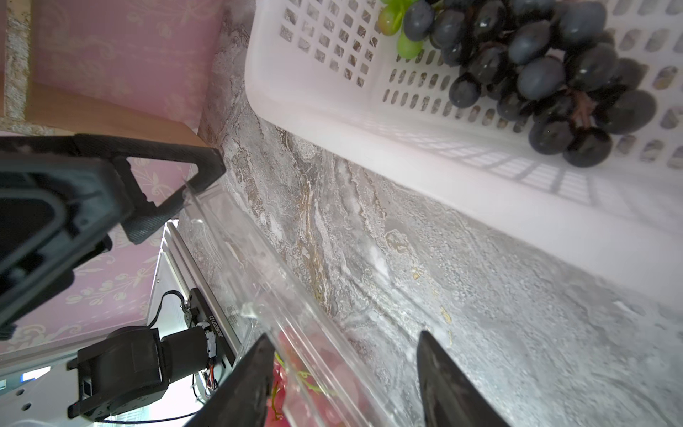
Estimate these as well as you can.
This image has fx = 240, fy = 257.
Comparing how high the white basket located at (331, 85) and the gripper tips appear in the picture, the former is higher.
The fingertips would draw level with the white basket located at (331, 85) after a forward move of 6.1 inches.
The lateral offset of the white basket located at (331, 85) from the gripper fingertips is 0.4 inches left.
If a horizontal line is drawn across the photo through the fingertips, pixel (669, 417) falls below it.
